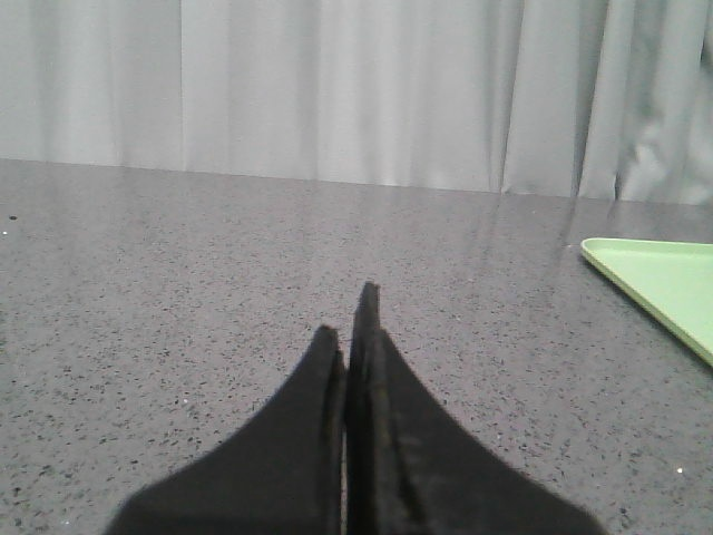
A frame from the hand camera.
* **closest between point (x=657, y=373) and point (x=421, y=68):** point (x=657, y=373)
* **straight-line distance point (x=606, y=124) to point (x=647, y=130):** 60 mm
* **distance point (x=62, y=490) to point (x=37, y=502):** 9 mm
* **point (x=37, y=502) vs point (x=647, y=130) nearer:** point (x=37, y=502)
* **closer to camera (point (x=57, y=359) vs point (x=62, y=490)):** point (x=62, y=490)
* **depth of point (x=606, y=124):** 747 mm
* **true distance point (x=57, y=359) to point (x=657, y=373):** 345 mm
